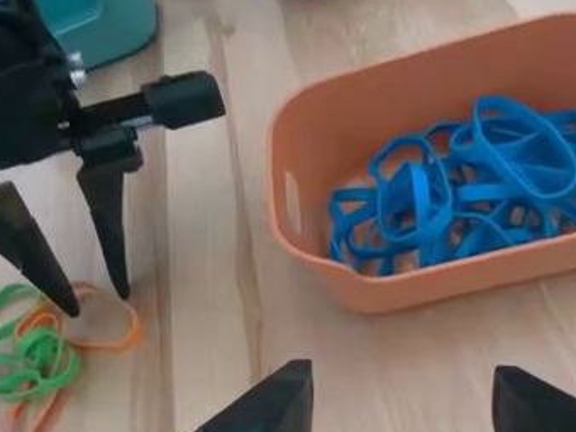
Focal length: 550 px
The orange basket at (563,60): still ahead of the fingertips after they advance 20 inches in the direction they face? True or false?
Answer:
false
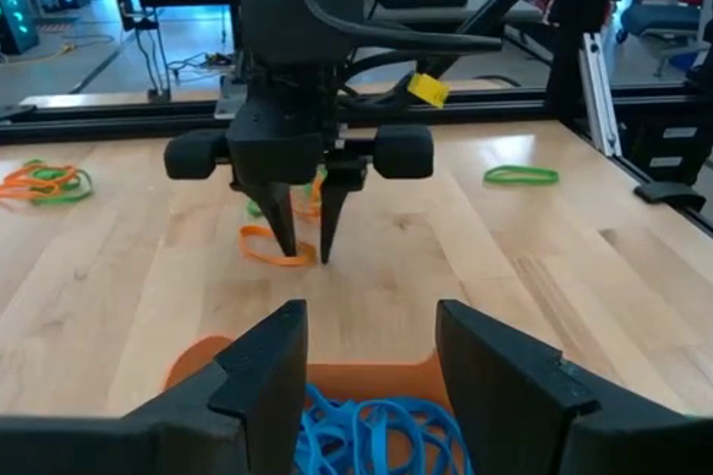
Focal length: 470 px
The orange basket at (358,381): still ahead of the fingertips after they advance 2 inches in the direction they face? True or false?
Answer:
true
